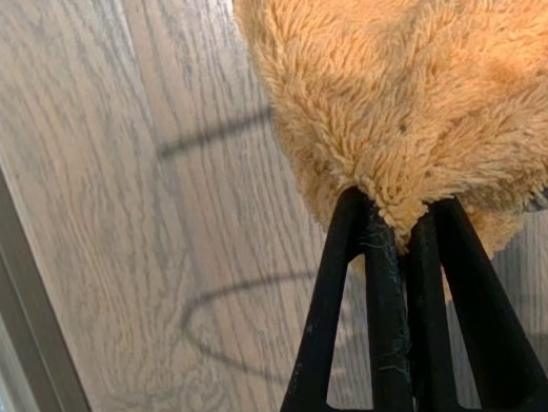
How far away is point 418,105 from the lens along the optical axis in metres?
0.12

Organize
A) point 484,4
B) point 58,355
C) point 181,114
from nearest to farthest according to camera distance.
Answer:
point 484,4
point 181,114
point 58,355

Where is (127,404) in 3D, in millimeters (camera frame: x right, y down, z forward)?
(-119, 163, 570)

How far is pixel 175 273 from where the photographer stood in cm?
52.0

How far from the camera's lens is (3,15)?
1.513 feet

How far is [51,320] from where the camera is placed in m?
0.54

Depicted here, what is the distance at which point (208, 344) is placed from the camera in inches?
21.26

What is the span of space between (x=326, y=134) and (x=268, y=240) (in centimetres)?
38.0

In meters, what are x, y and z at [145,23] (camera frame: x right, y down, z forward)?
(-0.081, -0.116, 0.454)

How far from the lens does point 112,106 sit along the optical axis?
0.48 metres

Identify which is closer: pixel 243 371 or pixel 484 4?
pixel 484 4

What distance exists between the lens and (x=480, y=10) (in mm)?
116

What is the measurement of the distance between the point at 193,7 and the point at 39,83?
0.12 metres

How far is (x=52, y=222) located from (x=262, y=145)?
0.17 m

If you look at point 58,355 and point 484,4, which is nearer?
point 484,4

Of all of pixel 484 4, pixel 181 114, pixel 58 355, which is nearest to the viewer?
pixel 484 4

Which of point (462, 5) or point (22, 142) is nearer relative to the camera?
point (462, 5)

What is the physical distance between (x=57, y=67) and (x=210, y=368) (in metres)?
0.25

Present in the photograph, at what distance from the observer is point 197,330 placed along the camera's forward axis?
537 millimetres

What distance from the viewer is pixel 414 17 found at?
122mm

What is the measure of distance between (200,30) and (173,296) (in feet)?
0.65

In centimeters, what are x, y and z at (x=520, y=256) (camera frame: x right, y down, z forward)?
(17.9, 3.7, 48.6)

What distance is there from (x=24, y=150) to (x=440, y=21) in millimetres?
426
